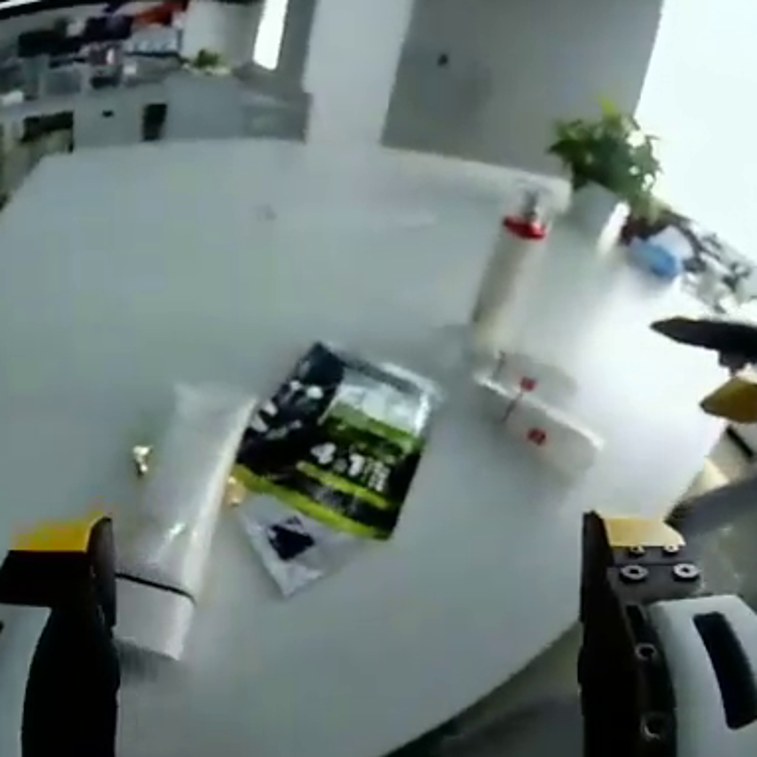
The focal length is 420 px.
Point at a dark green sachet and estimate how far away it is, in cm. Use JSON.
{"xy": [344, 438], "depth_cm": 28.1}
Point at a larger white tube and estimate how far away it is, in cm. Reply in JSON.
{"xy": [182, 507], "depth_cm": 19.4}
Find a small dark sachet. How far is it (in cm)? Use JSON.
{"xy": [290, 541], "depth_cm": 21.5}
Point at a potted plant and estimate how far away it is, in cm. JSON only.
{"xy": [612, 160], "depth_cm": 81.9}
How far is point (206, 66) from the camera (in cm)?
426.0
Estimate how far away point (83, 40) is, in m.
3.045
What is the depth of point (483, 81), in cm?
248.3
